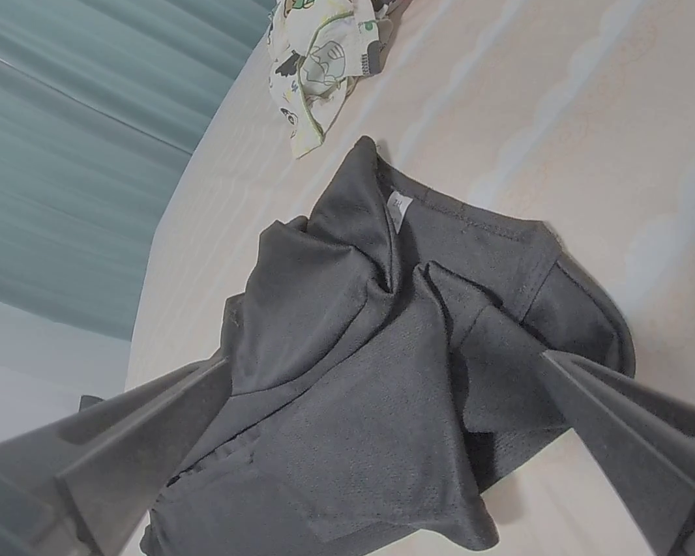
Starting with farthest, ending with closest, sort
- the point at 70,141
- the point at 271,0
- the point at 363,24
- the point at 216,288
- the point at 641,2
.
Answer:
the point at 70,141 > the point at 271,0 > the point at 216,288 > the point at 363,24 > the point at 641,2

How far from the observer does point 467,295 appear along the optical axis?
0.141 meters

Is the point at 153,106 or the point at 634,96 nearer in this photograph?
the point at 634,96

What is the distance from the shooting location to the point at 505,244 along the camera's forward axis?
0.442ft

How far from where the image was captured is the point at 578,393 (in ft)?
0.231

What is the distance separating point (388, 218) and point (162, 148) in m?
1.704

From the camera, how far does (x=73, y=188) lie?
146.1 centimetres

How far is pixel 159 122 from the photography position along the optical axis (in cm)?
137.6

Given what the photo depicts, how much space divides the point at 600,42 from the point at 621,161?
6.6 cm

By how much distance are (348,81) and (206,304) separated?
0.340 meters

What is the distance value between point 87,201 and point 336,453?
1.996 metres

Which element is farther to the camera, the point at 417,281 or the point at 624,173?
the point at 417,281

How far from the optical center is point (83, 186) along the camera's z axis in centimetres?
147.1

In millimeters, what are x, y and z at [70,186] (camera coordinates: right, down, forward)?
(-1454, -388, 1444)

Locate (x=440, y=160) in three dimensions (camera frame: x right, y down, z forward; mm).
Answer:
(53, -65, 177)

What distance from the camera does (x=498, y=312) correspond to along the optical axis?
12.6 cm

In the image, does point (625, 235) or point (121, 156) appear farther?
point (121, 156)

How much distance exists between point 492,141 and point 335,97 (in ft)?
0.642

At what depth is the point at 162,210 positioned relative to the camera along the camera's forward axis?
5.648 feet

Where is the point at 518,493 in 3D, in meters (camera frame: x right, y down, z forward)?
(0.060, 0.083, 0.111)

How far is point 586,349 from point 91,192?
2050mm

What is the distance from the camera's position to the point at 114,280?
1949 mm

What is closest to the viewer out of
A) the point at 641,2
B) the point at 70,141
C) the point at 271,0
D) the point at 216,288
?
the point at 641,2
